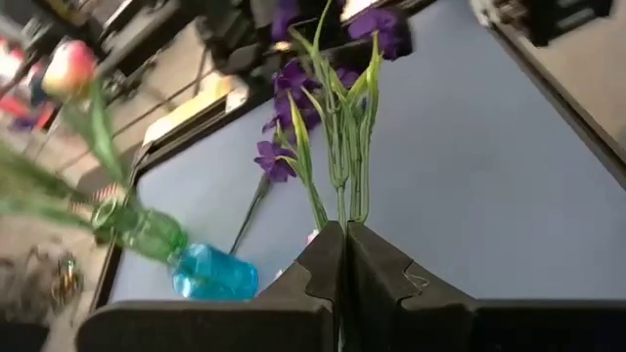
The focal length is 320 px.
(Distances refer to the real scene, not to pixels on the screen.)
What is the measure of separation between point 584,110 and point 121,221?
0.57m

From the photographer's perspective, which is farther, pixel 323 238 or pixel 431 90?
pixel 431 90

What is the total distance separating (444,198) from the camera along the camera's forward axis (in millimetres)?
337

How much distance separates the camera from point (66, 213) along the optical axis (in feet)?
0.99

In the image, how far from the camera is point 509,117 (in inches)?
13.52

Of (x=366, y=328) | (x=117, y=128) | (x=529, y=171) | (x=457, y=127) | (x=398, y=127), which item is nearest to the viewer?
(x=366, y=328)

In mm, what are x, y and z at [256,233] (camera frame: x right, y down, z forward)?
(-84, 78, 452)

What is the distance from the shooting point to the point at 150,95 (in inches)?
135.12

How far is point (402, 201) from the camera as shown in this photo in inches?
14.14

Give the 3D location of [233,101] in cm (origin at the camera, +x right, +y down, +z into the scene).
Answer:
(-16.7, -15.7, 64.0)

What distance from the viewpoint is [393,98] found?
0.44m

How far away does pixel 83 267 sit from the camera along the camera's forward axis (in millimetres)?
2405

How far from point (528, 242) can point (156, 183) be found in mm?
668

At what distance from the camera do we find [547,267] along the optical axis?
10.31 inches

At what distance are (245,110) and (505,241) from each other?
0.50 m

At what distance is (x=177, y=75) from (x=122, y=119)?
2.799ft

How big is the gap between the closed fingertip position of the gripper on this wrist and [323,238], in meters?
0.02

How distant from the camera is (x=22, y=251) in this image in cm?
302.7

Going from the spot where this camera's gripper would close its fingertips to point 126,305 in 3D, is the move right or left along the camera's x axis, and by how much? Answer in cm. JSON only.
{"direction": "left", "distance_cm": 3.1}

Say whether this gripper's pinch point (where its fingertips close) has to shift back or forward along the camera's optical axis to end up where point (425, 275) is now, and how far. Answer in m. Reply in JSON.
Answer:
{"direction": "back", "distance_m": 0.042}

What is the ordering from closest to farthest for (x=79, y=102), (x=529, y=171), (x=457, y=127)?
(x=79, y=102), (x=529, y=171), (x=457, y=127)

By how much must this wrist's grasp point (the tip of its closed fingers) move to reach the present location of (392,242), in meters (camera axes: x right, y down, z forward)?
(0.073, 0.050, 0.232)

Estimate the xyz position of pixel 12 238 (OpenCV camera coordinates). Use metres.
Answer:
(-3.180, 0.621, 3.286)

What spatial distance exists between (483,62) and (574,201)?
0.21 m

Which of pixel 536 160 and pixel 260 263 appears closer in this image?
pixel 536 160

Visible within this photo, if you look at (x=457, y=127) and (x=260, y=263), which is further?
(x=260, y=263)

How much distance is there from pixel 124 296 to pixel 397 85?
565 mm
